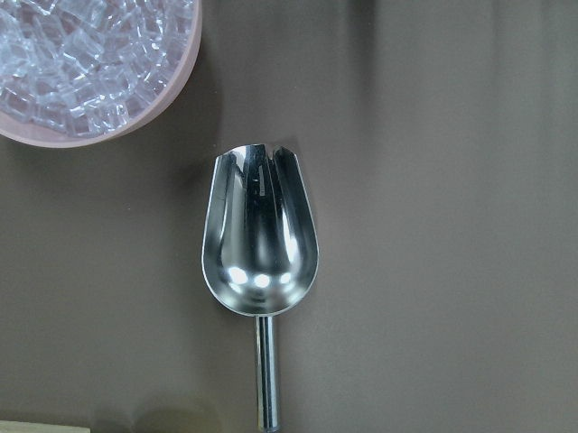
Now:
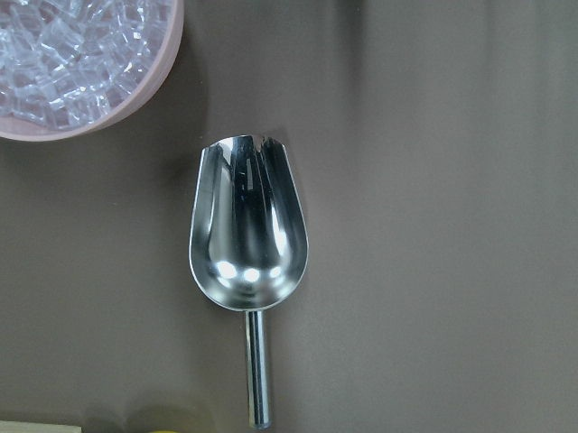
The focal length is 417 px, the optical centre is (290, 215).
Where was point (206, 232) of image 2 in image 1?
[218, 238]
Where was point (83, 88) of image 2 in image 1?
[102, 97]
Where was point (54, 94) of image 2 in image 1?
[75, 102]
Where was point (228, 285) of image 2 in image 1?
[240, 291]
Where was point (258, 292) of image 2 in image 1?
[268, 298]
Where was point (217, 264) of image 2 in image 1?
[228, 270]
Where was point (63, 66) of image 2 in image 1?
[84, 75]
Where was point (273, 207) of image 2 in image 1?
[284, 214]
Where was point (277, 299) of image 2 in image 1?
[287, 305]
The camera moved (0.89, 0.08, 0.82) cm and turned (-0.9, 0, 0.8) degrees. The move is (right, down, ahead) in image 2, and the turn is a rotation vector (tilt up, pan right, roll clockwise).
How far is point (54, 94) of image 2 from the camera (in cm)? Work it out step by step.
Match in image 1: (75, 102)
Lens distortion: small
Corrected for the turn = (75, 102) rotated by (0.9, 0, -0.8) degrees = (72, 98)
Shift in x = 72 - 54 = 18 px
Pixels from centre = 72 - 290 = -218 px
Depth = (focal length * move right - pixels from centre * move ahead) / shift = (417 * 0.89 - (-218) * 0.82) / 18 = (371.13 - (-178.76)) / 18 = 549.89 / 18 = 30.5 cm
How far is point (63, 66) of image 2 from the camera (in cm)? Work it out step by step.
Match in image 1: (84, 75)
Lens distortion: small
Corrected for the turn = (84, 75) rotated by (0.9, 0, -0.8) degrees = (81, 71)
Shift in x = 81 - 63 = 18 px
Pixels from centre = 81 - 290 = -209 px
Depth = (focal length * move right - pixels from centre * move ahead) / shift = (417 * 0.89 - (-209) * 0.82) / 18 = (371.13 - (-171.38)) / 18 = 542.51 / 18 = 30.1 cm
